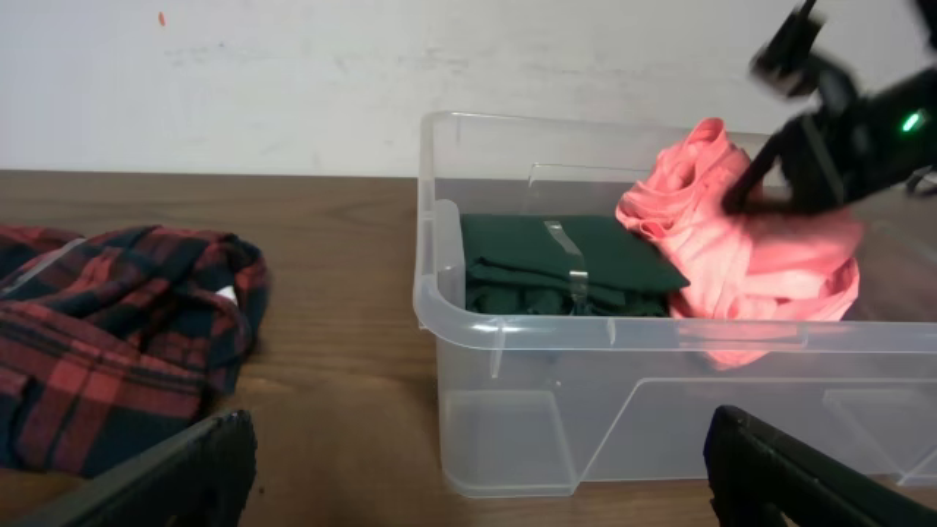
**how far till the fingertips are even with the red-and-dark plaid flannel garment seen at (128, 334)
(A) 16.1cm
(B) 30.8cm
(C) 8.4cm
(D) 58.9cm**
A

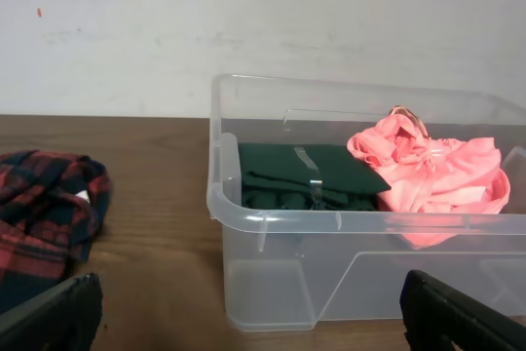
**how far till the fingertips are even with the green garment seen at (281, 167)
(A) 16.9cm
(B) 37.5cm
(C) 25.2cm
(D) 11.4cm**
C

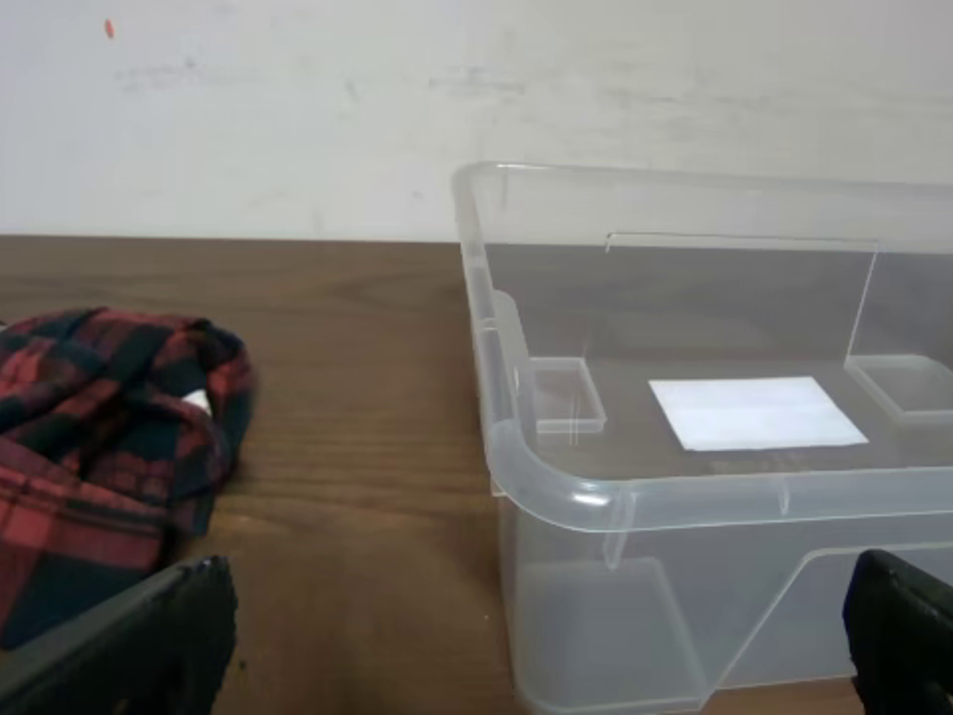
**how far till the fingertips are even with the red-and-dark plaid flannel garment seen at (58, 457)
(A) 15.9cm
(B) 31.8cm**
A

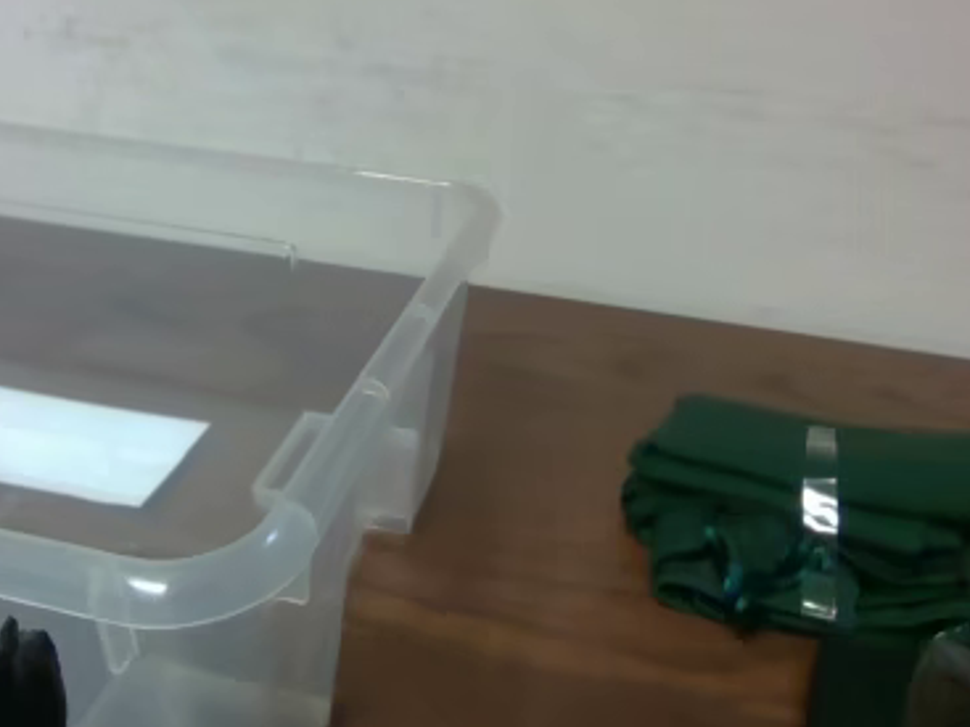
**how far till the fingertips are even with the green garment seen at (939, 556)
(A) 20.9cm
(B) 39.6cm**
A

